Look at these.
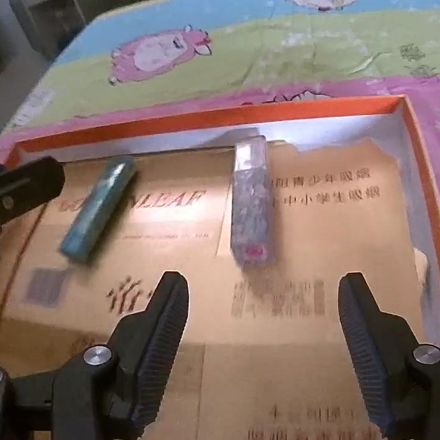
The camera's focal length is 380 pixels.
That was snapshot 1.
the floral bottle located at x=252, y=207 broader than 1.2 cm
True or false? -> true
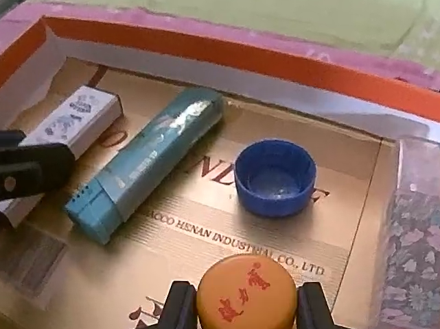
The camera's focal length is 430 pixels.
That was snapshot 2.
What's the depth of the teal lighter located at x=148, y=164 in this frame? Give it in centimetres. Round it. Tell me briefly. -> Roughly 16 cm from the viewpoint.
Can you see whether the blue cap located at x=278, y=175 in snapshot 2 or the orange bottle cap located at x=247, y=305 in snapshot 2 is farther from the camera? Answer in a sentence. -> The blue cap is further.
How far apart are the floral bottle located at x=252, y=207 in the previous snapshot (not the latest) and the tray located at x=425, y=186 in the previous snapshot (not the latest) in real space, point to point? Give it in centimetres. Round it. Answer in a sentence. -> They're about 9 cm apart.
